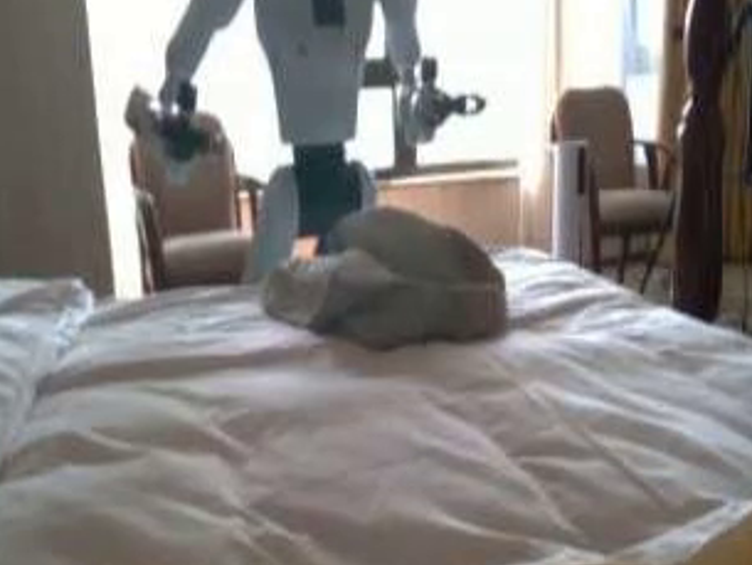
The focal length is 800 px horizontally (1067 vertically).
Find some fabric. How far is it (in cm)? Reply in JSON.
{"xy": [403, 282], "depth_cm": 130.0}
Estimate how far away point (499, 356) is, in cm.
110.8
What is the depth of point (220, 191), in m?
3.741
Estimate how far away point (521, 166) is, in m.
4.863
